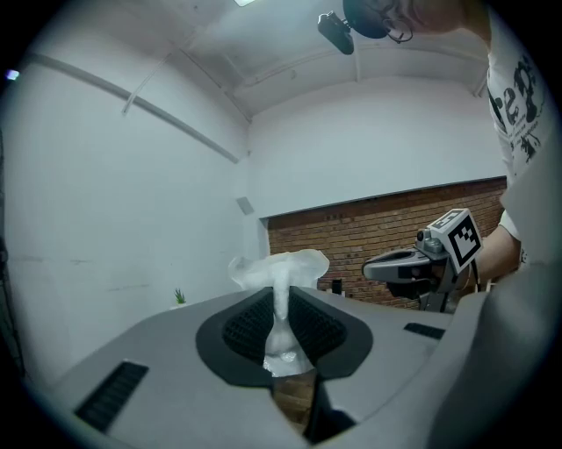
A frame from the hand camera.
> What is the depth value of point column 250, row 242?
1.68 metres
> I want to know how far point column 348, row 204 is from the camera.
1.46 metres
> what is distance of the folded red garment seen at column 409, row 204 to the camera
I don't see a folded red garment.
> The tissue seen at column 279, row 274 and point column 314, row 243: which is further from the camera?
Point column 314, row 243
